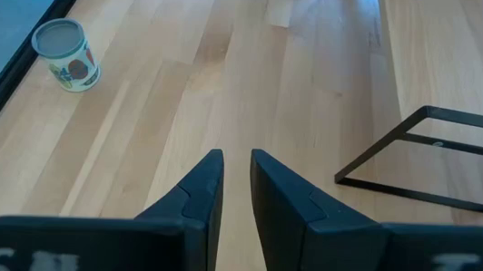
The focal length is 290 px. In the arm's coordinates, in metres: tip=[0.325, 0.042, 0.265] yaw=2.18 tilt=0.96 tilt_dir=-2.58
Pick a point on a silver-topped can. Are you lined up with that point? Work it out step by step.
Silver-topped can: pixel (59, 40)
Going straight down, the gripper lands at: (203, 263)
Offset right in the image ~ -0.196 m
Offset up in the image ~ 0.248 m
Image right, in the arm's axes = (cos(yaw), sin(yaw)) = (cos(2.18), sin(2.18)) = (-0.572, 0.820)
Image up, in the arm's axes = (-sin(yaw), cos(yaw)) = (-0.820, -0.572)
Move = offset right * image right + offset up * image up = -0.196 * (-0.572, 0.820) + 0.248 * (-0.820, -0.572) = (-0.091, -0.303) m
Target = tip + move = (0.325, 0.042) + (-0.091, -0.303) = (0.234, -0.261) m
Length of the move = sqrt((-0.091)**2 + (-0.303)**2) = 0.316 m
Lined up (within 0.02 m)? 0.316 >= 0.02, so no
